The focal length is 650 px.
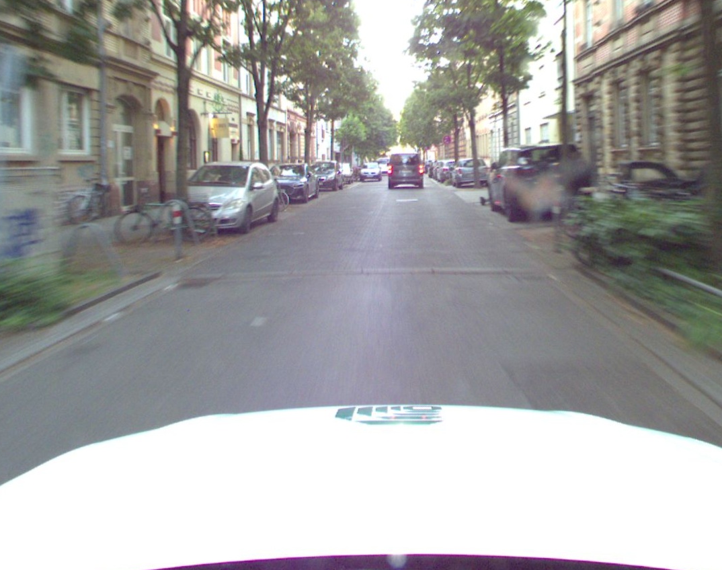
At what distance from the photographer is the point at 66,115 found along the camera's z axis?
16.5 meters

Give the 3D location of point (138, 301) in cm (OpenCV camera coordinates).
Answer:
(-269, 14, 819)

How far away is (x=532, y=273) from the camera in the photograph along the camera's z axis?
30.1ft

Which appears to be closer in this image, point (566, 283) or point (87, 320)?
point (87, 320)

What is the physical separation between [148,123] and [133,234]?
22.6 ft

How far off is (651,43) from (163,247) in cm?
1297

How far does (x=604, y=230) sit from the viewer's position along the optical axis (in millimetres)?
7796

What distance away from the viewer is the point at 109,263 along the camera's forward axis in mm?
10902

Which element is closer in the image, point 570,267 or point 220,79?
point 570,267

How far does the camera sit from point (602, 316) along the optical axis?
260 inches

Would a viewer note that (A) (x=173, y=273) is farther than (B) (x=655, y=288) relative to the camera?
Yes

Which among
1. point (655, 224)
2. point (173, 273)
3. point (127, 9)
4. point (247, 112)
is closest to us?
point (655, 224)

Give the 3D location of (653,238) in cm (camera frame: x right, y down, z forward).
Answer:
(318, -51, 701)

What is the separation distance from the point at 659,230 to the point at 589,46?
18.5 metres

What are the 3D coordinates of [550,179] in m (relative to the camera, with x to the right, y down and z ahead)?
(4.24, -2.33, 14.24)

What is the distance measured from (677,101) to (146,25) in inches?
614

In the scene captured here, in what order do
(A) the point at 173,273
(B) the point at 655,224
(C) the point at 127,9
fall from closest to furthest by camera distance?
(B) the point at 655,224
(A) the point at 173,273
(C) the point at 127,9

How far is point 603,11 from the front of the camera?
20.0 meters

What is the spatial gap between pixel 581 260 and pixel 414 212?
10.6 metres

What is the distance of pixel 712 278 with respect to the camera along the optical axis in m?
6.56

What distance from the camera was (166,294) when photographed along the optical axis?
341 inches

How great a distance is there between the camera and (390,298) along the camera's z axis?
25.0 feet

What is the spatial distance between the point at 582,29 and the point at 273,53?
11421mm
